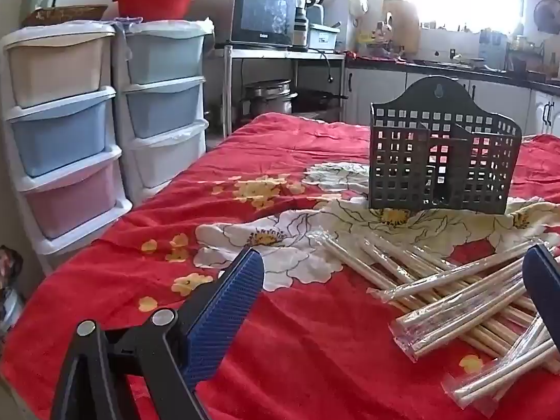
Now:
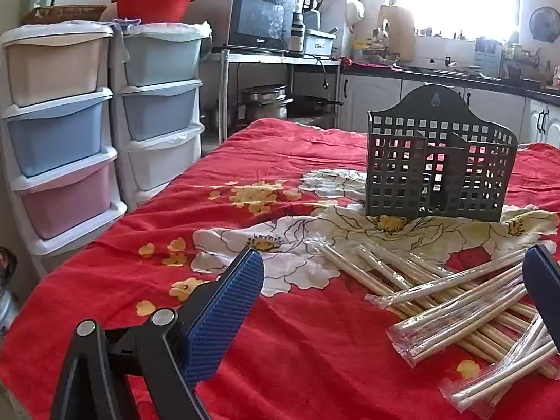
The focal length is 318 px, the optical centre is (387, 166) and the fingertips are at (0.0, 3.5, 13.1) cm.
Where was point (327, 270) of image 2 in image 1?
[330, 263]
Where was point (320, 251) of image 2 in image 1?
[322, 245]
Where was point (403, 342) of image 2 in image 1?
[405, 337]
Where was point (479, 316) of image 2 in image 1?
[483, 310]
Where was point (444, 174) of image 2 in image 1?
[448, 166]
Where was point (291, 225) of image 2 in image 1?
[294, 219]
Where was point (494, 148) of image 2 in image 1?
[498, 139]
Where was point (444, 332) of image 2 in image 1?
[447, 326]
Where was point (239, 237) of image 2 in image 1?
[242, 231]
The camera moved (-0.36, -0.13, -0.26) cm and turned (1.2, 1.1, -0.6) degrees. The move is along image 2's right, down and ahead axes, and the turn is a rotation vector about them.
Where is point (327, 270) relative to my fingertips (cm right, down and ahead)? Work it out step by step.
In image 1: (330, 263)
Lens distortion: small
With the camera's turn undone = (330, 263) rotated by (-1.2, -1.1, 0.6) degrees = (322, 270)
Shift in x = 322 - 327 = -5 px, too small to triangulate
Estimated depth ≈ 26.8 cm
Right of the camera ≈ -5.3 cm
Down from the camera ≈ 9.2 cm
Offset = (right, down, depth) - fingertips = (-5.3, 9.2, 26.8) - (0.0, 3.5, 13.1) = (-5.3, 5.7, 13.7) cm
Is that point where the fingertips would close? no
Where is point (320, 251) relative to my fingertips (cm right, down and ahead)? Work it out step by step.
In image 1: (322, 245)
Lens distortion: small
With the camera's turn undone = (322, 245) rotated by (-1.2, -1.1, 0.6) degrees = (314, 252)
Shift in x = 314 - 320 = -6 px, too small to triangulate
Estimated depth ≈ 29.4 cm
Right of the camera ≈ -6.5 cm
Down from the camera ≈ 8.1 cm
Offset = (right, down, depth) - fingertips = (-6.5, 8.1, 29.4) - (0.0, 3.5, 13.1) = (-6.5, 4.6, 16.3) cm
Is that point where the fingertips would close? no
